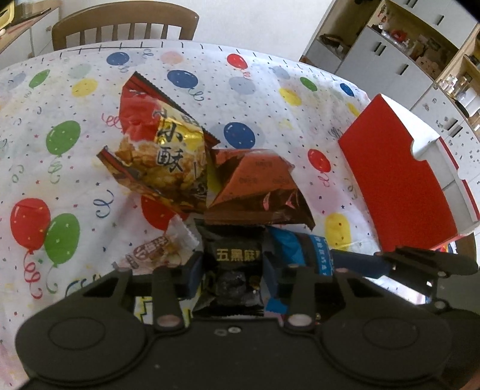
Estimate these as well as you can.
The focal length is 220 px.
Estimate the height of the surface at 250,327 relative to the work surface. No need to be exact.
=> It's 10 centimeters up.
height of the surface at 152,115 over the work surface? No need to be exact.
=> Its height is 6 centimeters.
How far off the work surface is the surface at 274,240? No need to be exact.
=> It's 3 centimeters up.
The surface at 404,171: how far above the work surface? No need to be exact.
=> Its height is 7 centimeters.
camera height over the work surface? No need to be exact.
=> It's 17 centimeters up.
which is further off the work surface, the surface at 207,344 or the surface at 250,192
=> The surface at 207,344 is higher.
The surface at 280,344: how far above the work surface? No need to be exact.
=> It's 11 centimeters up.
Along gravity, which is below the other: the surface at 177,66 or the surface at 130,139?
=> The surface at 177,66 is lower.
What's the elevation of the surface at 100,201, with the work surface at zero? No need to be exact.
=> It's 0 centimeters up.
